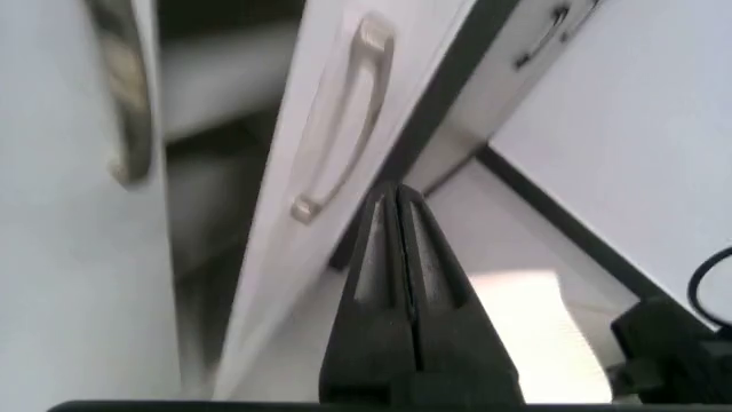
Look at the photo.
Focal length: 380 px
How far is the spot at (476, 34) from the spot at (471, 64)? I need it in centimeters. Just the number.
Answer: 2.8
distance from camera to the spot at (714, 390)? I need it in centimeters. Just the number.
Answer: 20.9
I'm checking: the spot at (718, 388) further than 31cm from the camera?
Answer: No.
